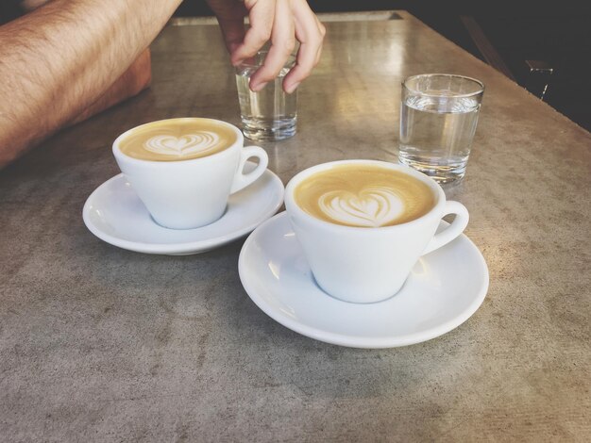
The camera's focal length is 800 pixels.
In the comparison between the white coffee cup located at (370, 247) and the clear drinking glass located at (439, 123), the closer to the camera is the white coffee cup.
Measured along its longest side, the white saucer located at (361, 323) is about 14.6 cm.
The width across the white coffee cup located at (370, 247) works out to 9.7 cm.
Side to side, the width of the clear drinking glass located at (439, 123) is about 6.4 cm.
